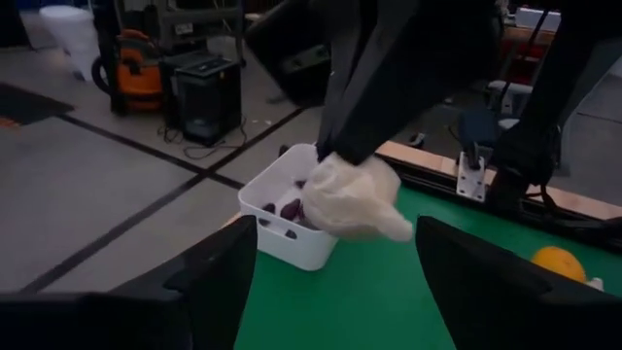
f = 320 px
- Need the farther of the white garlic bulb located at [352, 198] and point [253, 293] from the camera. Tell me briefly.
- Point [253, 293], I'd say.
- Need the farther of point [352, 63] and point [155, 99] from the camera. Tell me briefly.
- Point [155, 99], I'd say.
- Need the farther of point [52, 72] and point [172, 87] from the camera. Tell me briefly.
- Point [52, 72], I'd say.
